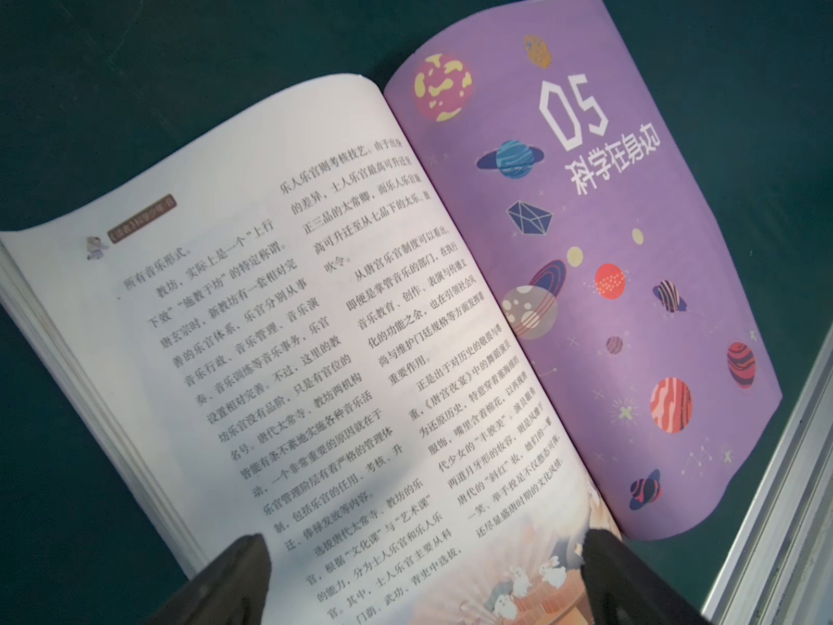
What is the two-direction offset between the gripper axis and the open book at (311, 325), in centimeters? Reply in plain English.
Move 4.6 centimeters left and 2.5 centimeters up to align with the open book at (311, 325).

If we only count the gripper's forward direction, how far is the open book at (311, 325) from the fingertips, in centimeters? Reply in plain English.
Approx. 6.1 centimeters.

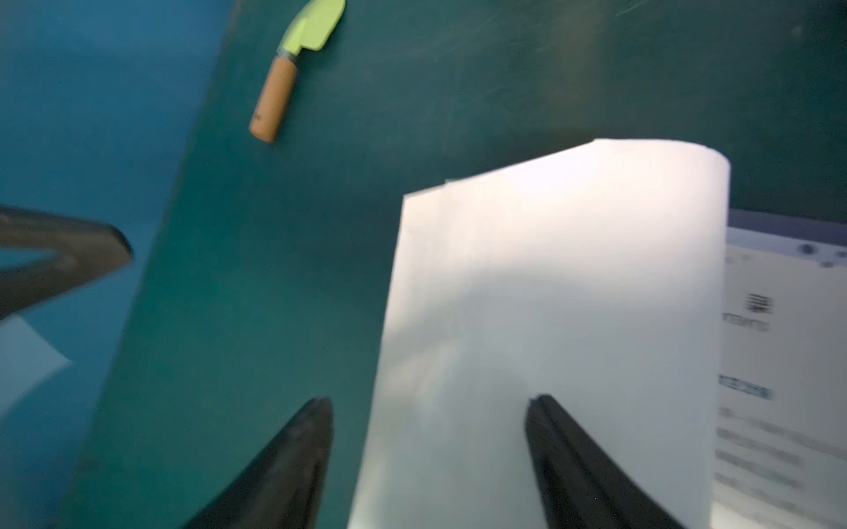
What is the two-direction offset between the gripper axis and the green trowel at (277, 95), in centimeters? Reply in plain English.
Move 15.6 centimeters left and 8.6 centimeters up to align with the green trowel at (277, 95).

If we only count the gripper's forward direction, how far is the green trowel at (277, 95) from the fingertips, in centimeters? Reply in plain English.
Approx. 28.4 centimeters.

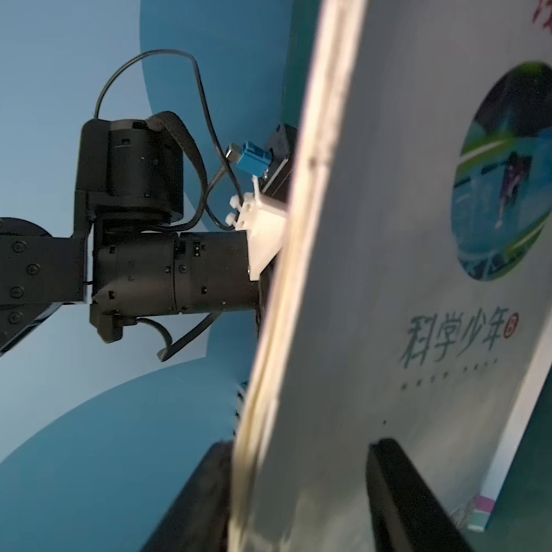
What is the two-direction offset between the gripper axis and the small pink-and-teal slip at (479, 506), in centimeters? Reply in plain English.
Move 10.5 centimeters right and 12.3 centimeters down to align with the small pink-and-teal slip at (479, 506).

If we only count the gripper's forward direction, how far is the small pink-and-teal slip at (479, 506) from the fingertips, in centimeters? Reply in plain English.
Approx. 6.8 centimeters.

